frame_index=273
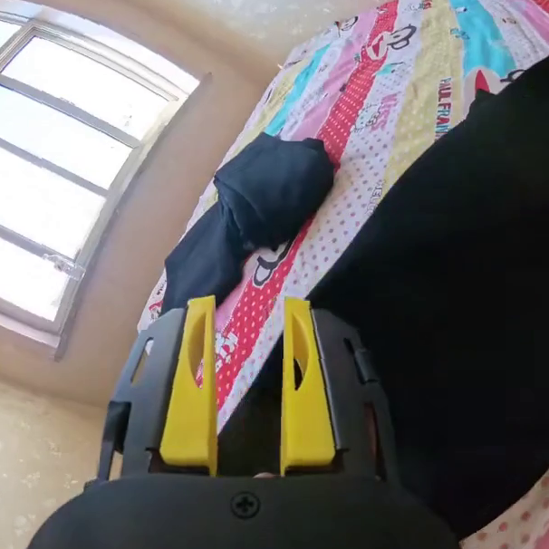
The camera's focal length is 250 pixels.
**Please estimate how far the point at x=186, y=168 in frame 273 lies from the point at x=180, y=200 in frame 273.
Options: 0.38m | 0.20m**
0.20m

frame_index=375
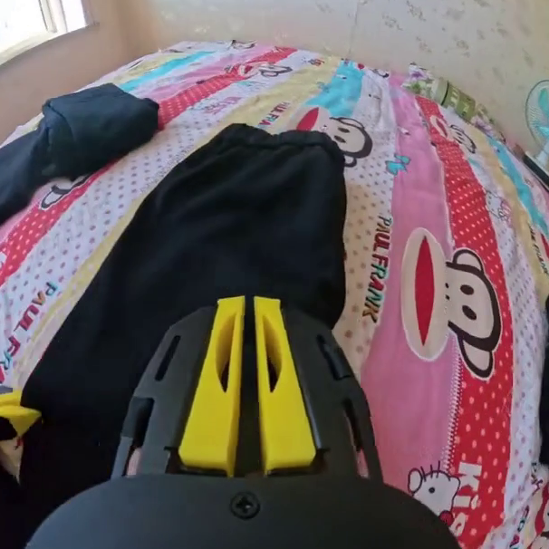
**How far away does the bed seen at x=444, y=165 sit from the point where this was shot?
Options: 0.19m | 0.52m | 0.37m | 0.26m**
0.52m

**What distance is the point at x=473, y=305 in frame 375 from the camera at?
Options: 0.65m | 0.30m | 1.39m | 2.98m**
0.30m

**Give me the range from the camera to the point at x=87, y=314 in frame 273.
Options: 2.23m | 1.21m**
1.21m

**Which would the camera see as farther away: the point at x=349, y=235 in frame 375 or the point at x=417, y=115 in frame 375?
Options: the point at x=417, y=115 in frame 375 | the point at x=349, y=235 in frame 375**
the point at x=417, y=115 in frame 375

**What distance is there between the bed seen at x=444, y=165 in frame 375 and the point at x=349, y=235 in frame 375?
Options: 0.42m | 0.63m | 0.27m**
0.42m

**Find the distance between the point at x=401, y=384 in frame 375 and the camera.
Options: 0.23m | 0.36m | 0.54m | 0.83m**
0.23m

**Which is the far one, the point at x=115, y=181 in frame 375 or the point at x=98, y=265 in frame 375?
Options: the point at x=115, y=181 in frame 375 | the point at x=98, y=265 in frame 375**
the point at x=115, y=181 in frame 375

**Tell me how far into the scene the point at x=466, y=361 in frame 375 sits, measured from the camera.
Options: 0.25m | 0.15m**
0.25m

